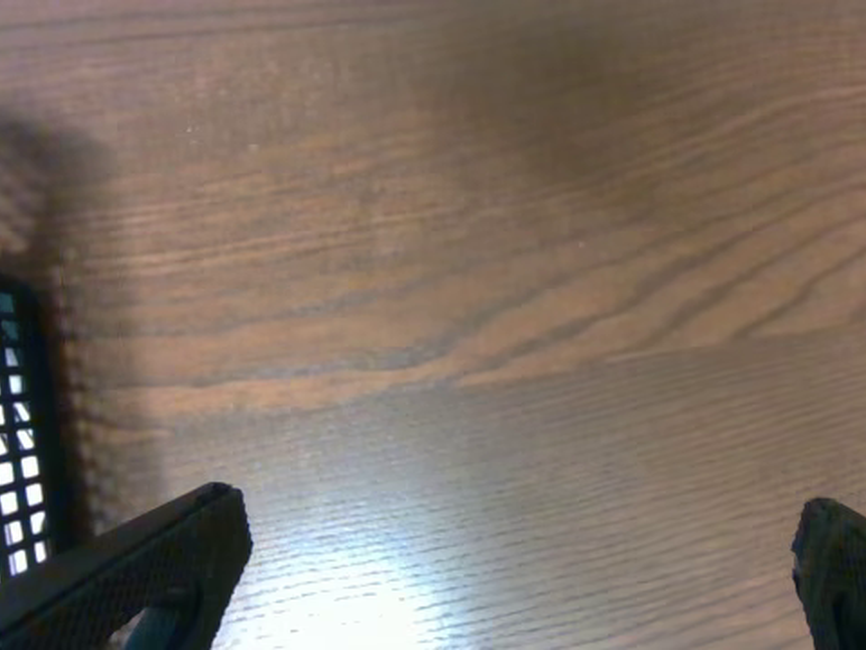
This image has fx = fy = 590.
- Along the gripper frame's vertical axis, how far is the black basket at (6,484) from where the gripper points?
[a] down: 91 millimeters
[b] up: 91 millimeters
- [a]
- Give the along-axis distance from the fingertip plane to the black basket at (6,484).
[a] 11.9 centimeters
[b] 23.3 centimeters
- [a]
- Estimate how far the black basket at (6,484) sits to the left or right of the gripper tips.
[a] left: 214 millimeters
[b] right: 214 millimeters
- [a]
